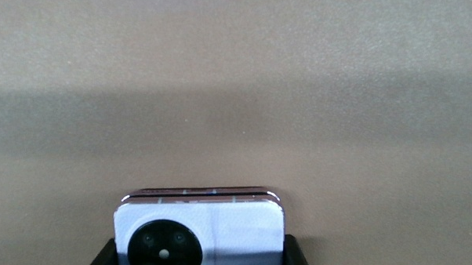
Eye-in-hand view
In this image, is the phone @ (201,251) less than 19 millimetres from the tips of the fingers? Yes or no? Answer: no
